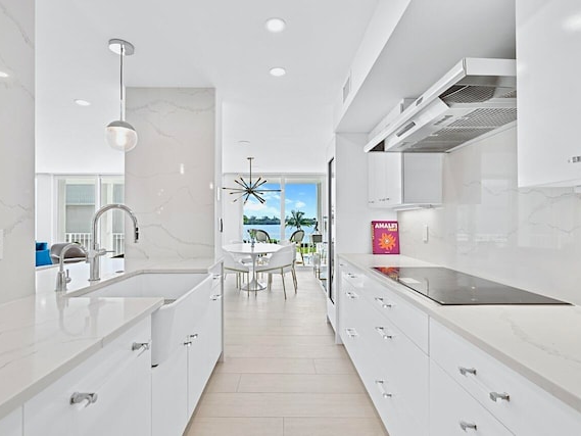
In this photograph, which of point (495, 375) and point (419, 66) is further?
point (419, 66)

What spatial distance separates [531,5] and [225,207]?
783cm

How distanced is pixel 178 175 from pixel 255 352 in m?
1.75

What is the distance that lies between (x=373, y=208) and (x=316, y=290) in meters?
2.93

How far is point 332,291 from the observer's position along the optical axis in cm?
390

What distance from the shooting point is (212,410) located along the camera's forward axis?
2.23m

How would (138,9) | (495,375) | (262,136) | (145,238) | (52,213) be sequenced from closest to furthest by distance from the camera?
1. (495,375)
2. (138,9)
3. (145,238)
4. (262,136)
5. (52,213)

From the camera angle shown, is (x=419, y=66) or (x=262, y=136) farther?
(x=262, y=136)

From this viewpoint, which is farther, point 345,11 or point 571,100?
point 345,11

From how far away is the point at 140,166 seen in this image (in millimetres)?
3108

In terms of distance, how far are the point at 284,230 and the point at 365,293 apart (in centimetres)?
653

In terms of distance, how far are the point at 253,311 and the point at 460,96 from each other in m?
3.77

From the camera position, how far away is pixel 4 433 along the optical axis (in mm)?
639

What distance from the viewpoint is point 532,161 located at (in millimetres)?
1178

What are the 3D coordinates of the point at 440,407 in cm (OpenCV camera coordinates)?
(54, 68, 127)

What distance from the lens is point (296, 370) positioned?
285 cm

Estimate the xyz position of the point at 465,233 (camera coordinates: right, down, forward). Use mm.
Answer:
(1133, 100, 2321)

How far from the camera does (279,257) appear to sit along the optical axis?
574 centimetres

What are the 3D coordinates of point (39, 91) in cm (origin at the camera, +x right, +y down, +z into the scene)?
(-242, -122, 334)

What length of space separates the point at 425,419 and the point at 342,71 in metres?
2.41

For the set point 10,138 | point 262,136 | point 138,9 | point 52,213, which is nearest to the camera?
point 10,138

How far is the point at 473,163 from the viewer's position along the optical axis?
2249mm

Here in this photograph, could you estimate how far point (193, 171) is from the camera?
10.2ft
